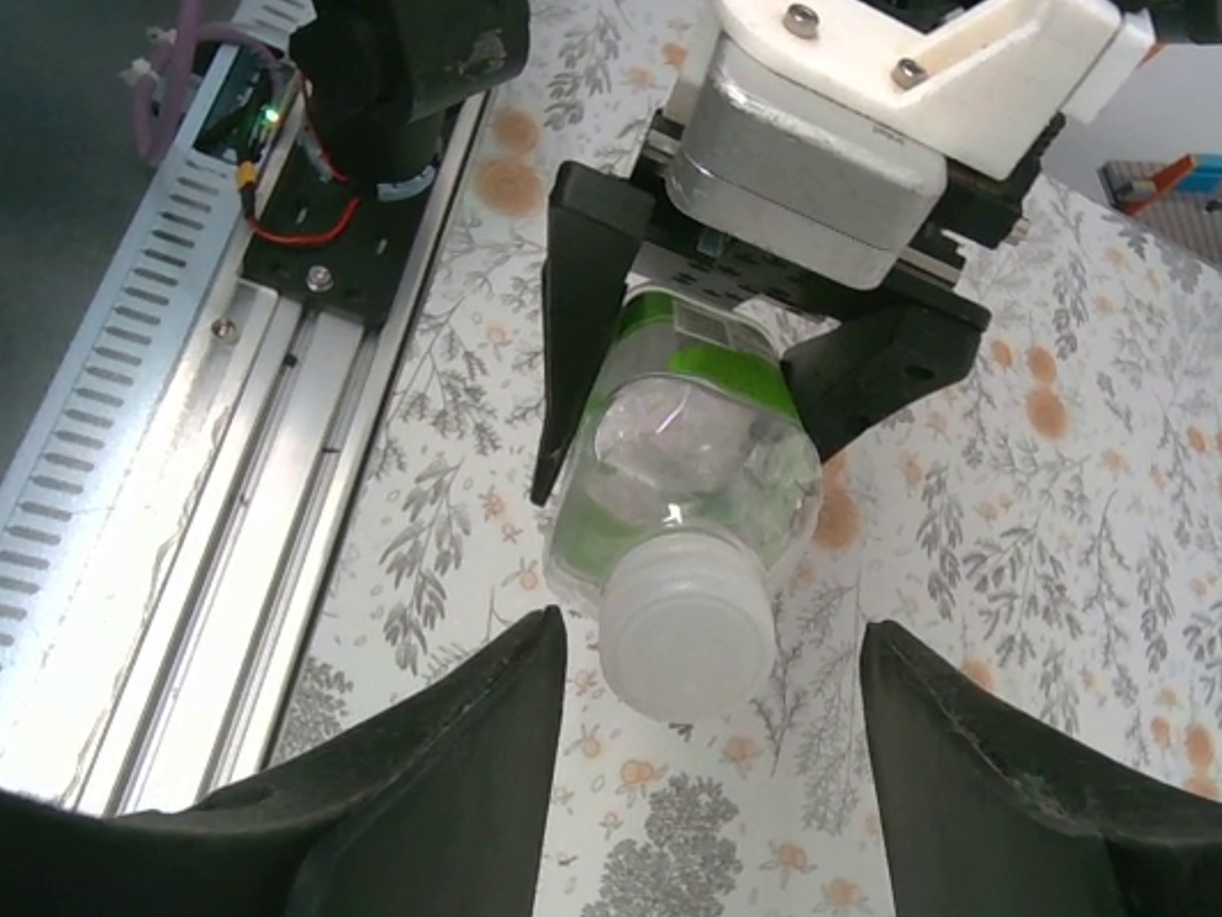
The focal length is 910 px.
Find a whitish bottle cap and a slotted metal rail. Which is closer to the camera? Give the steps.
Whitish bottle cap: pixel (685, 628), depth ≈ 16.1 cm
Slotted metal rail: pixel (145, 433), depth ≈ 40.2 cm
Depths: 16.1 < 40.2
Closer: whitish bottle cap
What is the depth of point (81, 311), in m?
0.405
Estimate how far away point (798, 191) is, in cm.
14.8
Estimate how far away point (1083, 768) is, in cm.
8.6
